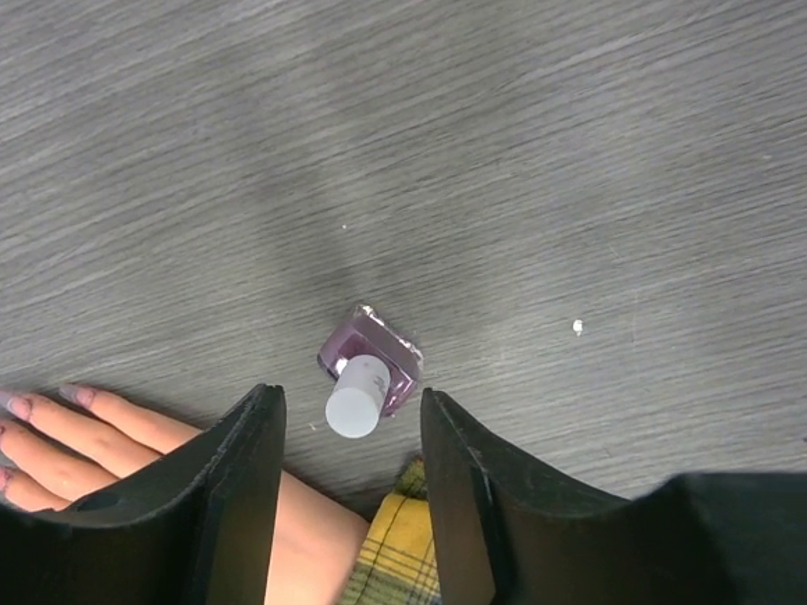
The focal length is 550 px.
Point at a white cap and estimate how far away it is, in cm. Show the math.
Position in the image: (354, 406)
Edge pixels: (335, 385), (382, 407)
Size in the image = sqrt((382 - 335)^2 + (407 - 385)^2) = 52 px
Real size: about 1.5 cm
Distance from the camera = focal length * real size / size in the image = 550 * 1.5 / 52 = 15.9 cm
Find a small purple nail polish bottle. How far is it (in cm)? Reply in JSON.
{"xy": [376, 367], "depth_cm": 17.3}
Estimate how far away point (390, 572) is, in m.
0.206
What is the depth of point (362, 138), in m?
0.196
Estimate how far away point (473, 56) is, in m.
0.183
